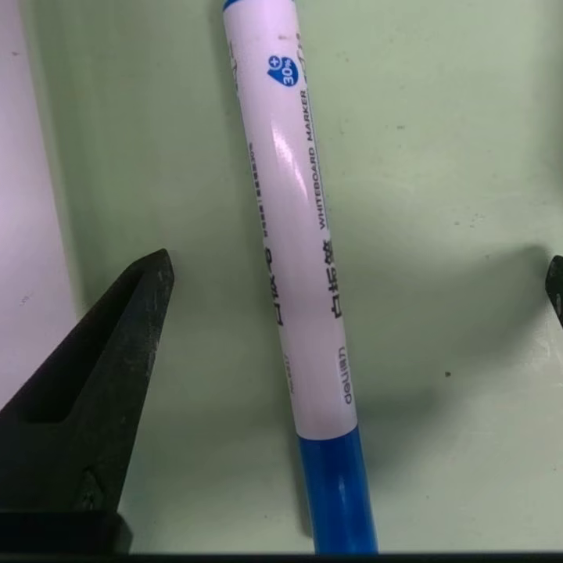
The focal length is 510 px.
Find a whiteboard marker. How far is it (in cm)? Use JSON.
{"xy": [288, 196], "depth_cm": 11.2}
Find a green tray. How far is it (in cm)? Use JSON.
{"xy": [445, 469], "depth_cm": 13.8}
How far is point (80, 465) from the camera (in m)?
0.073
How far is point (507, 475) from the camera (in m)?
0.139
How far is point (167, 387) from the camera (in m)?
0.134
